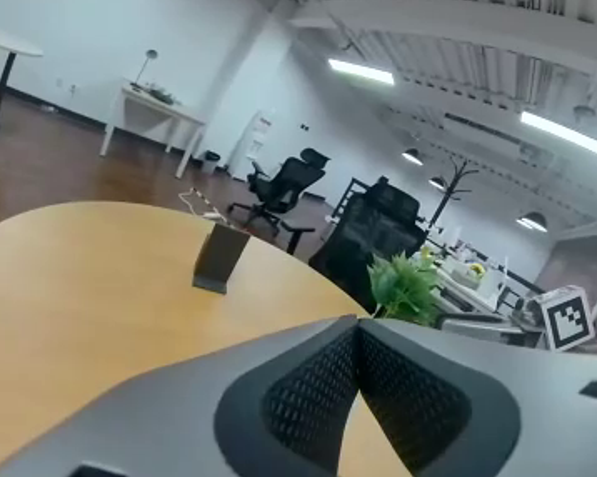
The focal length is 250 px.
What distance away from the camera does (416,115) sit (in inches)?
168.20

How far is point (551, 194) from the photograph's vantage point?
10.805 feet

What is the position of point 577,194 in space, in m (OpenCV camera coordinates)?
(5.052, -0.550, 2.838)

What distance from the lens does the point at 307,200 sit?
17.385 ft

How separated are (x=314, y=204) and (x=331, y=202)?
517 millimetres

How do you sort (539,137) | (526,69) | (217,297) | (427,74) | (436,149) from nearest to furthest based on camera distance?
(217,297)
(526,69)
(539,137)
(427,74)
(436,149)

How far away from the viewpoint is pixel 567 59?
842 mm

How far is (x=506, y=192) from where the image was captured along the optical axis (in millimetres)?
3895

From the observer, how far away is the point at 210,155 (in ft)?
12.01

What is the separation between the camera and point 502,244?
401.6 cm

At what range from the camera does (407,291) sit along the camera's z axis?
490 mm

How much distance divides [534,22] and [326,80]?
13.159 ft

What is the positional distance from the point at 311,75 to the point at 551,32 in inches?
159.17

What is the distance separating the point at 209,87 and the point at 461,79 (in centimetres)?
373.4

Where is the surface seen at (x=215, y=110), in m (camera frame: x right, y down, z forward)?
(-1.300, -1.830, 3.472)

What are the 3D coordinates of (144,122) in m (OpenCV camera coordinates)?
(-2.245, -1.502, 3.180)

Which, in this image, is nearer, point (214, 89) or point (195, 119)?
point (195, 119)

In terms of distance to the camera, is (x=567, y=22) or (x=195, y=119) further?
(x=195, y=119)

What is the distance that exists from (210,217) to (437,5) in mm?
3063

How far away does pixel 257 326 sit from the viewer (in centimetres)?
57.8

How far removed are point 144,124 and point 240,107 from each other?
4.751 feet

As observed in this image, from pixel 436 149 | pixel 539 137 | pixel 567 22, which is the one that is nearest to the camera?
pixel 567 22

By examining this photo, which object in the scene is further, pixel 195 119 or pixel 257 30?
pixel 257 30
